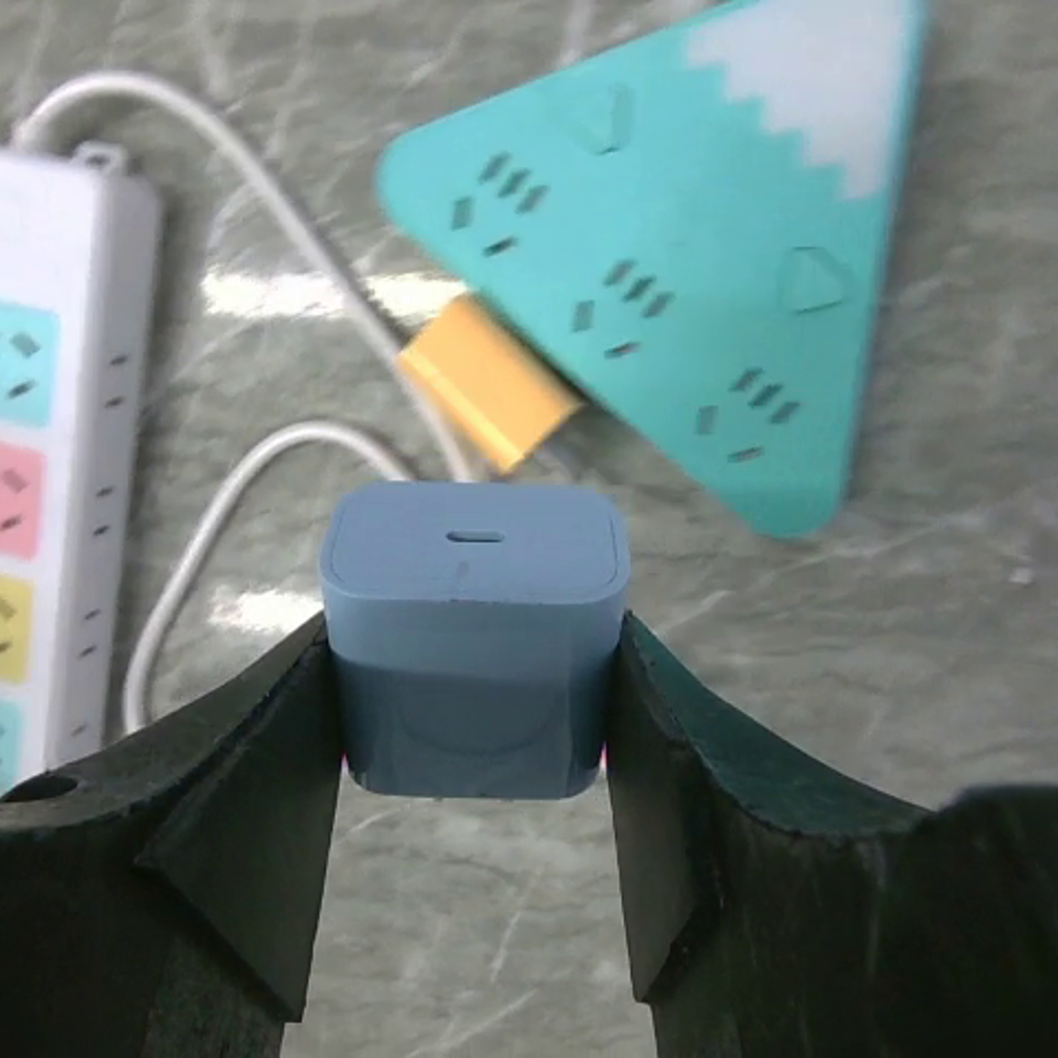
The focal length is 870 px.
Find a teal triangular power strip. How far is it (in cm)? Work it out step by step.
Location: (668, 208)
Edges: (379, 185), (883, 274)
Size in the image = √((883 − 379)² + (274 − 185)²) = 512 px
Physical size ≈ 12.9 cm
Depth = focal length × physical size ÷ size in the image = 870 × 12.9 ÷ 512 = 21.9 cm
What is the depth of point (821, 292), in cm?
20.5
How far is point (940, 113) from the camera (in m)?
0.231
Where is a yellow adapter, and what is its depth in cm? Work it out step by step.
Location: (492, 386)
Edges: (429, 324), (544, 439)
Size in the image = √((544 − 429)² + (439 − 324)²) = 163 px
Physical size ≈ 4.2 cm
Depth = focal length × physical size ÷ size in the image = 870 × 4.2 ÷ 163 = 22.4 cm
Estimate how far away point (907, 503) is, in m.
0.249
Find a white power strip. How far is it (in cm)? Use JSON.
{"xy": [12, 258], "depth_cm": 25.2}
